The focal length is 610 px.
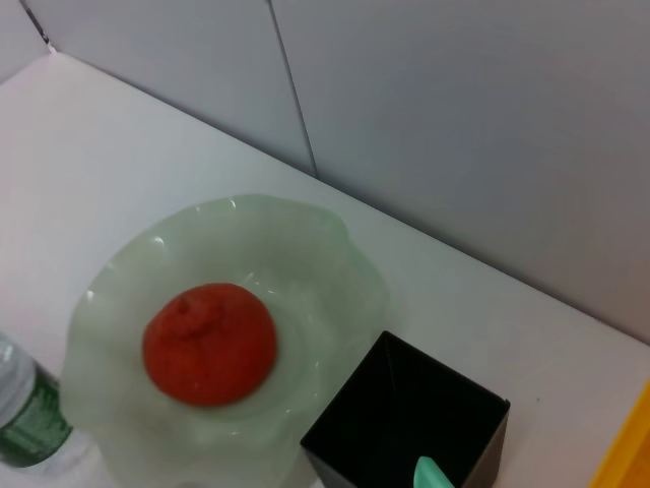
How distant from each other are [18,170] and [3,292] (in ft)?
0.492

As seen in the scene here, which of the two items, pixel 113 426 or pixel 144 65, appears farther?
pixel 144 65

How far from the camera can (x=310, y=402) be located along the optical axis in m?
0.413

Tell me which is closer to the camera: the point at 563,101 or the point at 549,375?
the point at 563,101

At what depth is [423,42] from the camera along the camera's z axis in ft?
1.156

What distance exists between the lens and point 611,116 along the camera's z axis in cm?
30.8

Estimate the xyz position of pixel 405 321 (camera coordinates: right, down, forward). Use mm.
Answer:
(53, 55, 443)

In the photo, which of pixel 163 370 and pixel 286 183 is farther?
pixel 286 183

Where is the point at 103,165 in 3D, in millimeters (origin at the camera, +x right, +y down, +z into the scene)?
(-221, -77, 598)

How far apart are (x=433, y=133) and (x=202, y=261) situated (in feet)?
0.646

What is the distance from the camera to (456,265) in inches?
18.25

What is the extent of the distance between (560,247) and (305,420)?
0.201 m

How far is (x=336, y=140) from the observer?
485 mm

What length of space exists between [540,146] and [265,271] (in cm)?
22.2

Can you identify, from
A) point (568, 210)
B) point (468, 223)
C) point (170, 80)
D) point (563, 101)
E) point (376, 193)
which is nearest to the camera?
point (563, 101)

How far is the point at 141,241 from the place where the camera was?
1.501 ft

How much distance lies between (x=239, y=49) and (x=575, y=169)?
0.890ft

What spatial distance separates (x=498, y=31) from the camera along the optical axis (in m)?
0.315

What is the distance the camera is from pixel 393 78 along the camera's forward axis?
0.391 m

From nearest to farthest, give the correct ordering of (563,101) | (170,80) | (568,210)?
(563,101)
(568,210)
(170,80)

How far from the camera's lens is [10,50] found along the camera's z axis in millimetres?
706

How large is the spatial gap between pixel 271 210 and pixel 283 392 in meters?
0.132

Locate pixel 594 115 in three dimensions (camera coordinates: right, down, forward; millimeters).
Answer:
(133, -66, 314)
